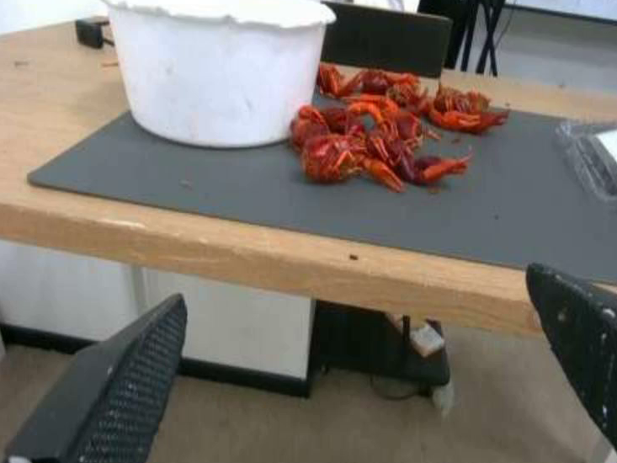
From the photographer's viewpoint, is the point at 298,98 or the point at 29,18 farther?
the point at 29,18

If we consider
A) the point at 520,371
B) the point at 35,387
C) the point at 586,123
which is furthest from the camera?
the point at 520,371

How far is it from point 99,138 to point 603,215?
443mm

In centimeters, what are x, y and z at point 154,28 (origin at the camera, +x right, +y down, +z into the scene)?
(-12.1, -12.0, 33.4)

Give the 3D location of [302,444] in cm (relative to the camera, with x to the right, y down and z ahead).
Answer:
(-1.5, 42.8, 108.7)

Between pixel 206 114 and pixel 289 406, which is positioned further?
pixel 289 406

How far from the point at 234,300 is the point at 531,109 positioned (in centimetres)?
78.2

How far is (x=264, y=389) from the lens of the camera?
1.21 meters

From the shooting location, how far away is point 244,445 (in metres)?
1.07

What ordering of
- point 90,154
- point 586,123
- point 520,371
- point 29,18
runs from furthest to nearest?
point 520,371 > point 29,18 > point 586,123 > point 90,154

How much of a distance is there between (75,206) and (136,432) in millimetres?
235

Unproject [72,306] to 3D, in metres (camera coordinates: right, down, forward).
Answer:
(-0.656, 0.157, 1.155)

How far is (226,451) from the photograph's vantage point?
41.48 inches

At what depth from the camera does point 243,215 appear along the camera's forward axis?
29.1 centimetres

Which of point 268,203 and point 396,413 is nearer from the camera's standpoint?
point 268,203

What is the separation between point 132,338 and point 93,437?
21 millimetres

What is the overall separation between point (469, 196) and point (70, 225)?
1.000 feet

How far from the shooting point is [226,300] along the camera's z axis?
111.9 centimetres

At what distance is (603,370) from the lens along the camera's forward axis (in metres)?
0.09

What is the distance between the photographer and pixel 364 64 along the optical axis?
29.14 inches

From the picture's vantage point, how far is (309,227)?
0.29 meters

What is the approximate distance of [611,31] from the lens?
2616 mm

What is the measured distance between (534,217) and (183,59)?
0.30m
